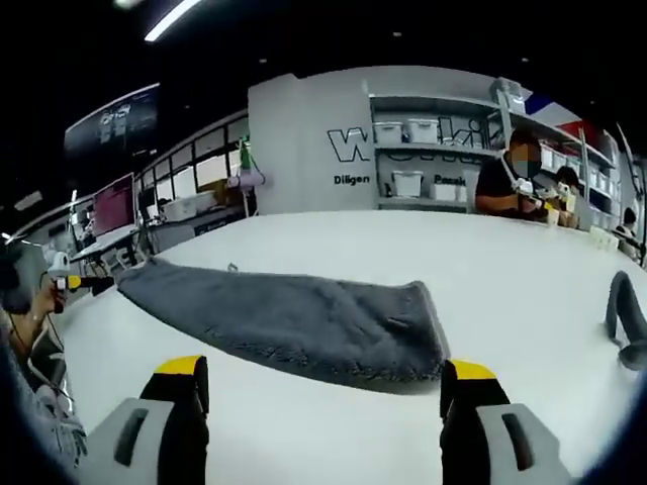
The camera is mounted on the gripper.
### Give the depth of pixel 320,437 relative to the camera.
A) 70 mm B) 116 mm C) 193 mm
B

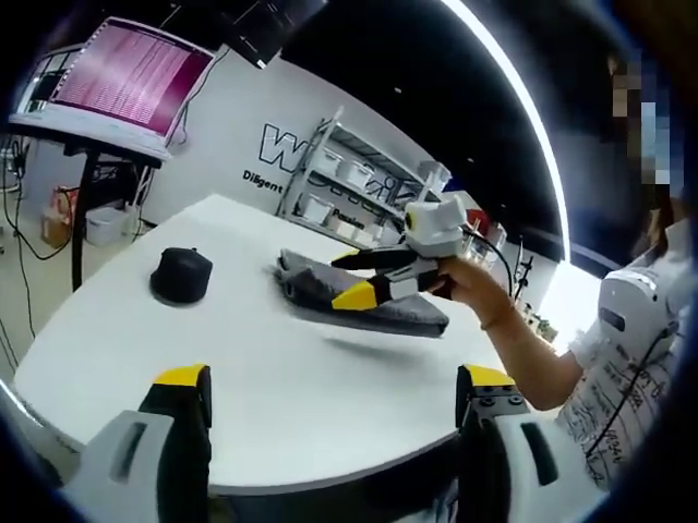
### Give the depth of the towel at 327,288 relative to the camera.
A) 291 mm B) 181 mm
A

